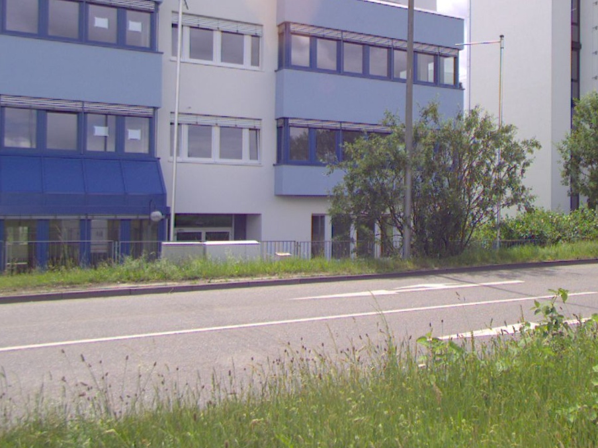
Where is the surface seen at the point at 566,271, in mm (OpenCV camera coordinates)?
(5350, 916, 12723)

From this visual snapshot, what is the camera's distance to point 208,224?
27.2m

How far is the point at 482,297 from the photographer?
9.53m

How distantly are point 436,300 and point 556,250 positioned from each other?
7.53 meters

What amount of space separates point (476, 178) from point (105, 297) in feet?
33.6

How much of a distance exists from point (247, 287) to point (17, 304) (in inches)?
131

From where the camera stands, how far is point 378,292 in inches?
400

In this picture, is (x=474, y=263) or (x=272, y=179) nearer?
(x=474, y=263)

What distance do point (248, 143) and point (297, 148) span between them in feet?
11.0

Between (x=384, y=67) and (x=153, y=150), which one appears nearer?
(x=153, y=150)

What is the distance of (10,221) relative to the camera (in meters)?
20.7

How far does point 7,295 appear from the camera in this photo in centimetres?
989

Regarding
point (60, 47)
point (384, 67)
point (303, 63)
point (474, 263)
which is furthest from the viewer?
point (384, 67)

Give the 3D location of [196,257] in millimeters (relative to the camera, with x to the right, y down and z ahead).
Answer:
(-1925, 597, 12604)

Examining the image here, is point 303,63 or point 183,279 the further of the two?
point 303,63

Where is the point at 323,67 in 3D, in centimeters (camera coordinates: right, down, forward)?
(102, -615, 2621)

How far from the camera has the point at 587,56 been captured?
39.4 meters

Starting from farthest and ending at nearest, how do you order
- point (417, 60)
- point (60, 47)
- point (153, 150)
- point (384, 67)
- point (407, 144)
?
point (417, 60), point (384, 67), point (153, 150), point (60, 47), point (407, 144)

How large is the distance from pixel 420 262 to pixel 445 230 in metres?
2.84

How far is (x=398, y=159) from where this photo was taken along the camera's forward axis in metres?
14.2

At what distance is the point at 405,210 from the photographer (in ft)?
47.0

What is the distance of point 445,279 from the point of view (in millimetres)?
11618

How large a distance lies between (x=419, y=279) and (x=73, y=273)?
5891 millimetres
